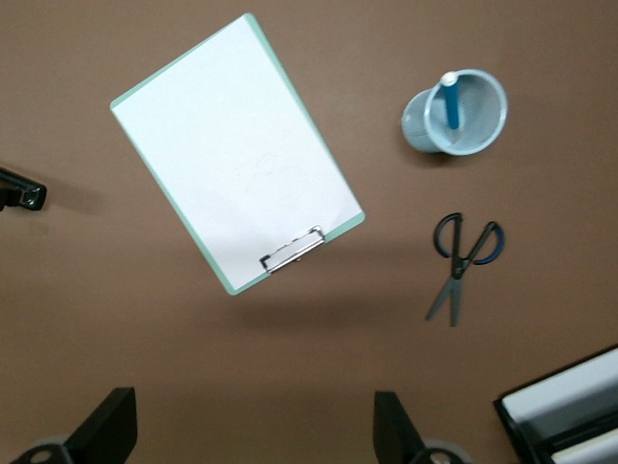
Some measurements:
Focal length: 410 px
Q: Locate a blue marker with one point. If it isn't there, say 'skip'.
A: (449, 100)
